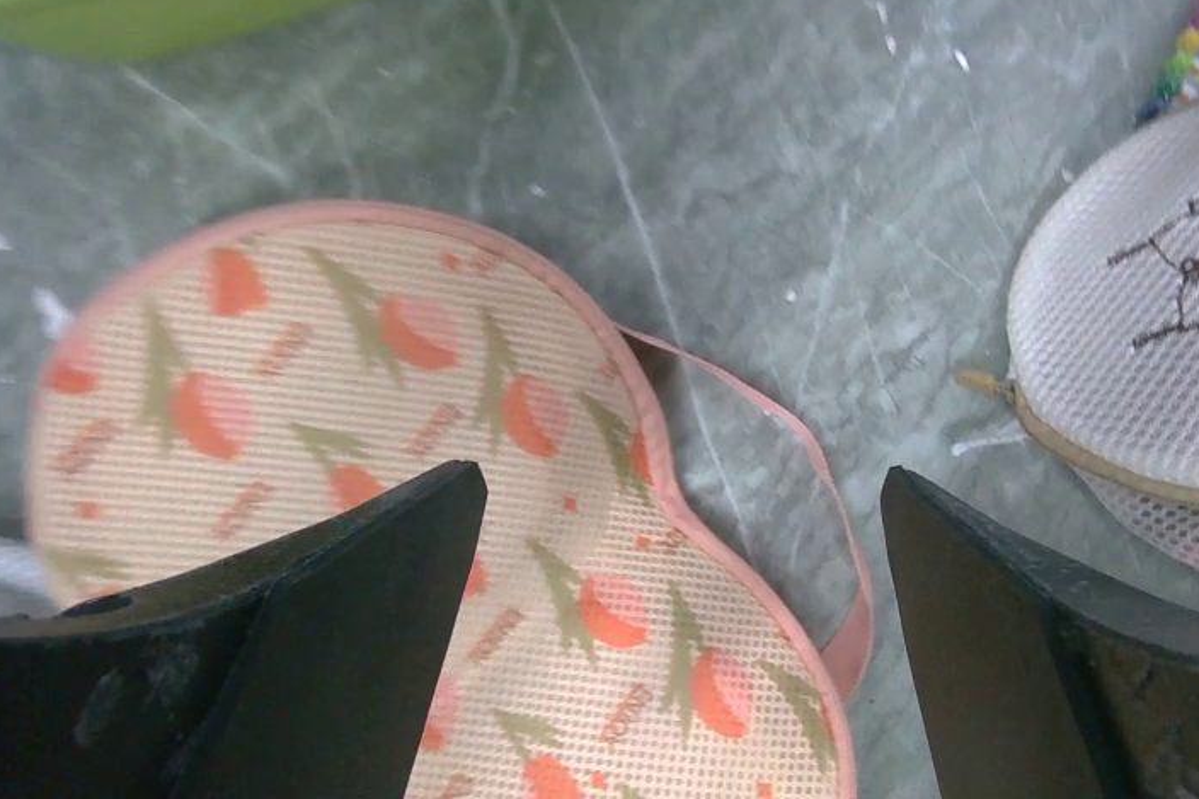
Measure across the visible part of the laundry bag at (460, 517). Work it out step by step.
Actual size ≈ 28.0 cm
Opposite edges: (85, 308), (847, 733)
Apparent size = √((847 - 85)² + (733 - 308)²) = 873 px
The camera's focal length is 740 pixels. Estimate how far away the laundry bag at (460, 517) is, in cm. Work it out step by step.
Distance = focal length × actual size / apparent size = 740 × 28.0 / 873 = 23.7 cm
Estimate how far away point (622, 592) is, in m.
0.26
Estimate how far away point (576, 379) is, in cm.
25.4
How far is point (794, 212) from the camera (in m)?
0.30
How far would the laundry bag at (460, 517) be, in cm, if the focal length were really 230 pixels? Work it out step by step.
Distance = focal length × actual size / apparent size = 230 × 28.0 / 873 = 7.4 cm
